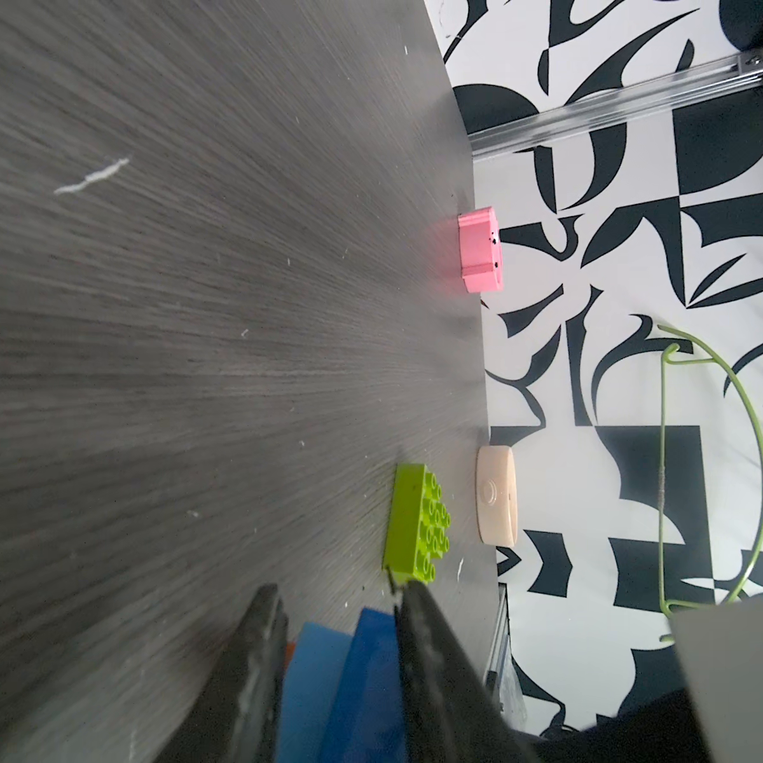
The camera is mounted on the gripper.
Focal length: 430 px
gripper lateral delta to the lime-green brick @ (x=418, y=542) (centimetres; use signs: + is right) = +5
fingers to the lime-green brick @ (x=418, y=542) forward along the gripper's axis (centimetres) = 11
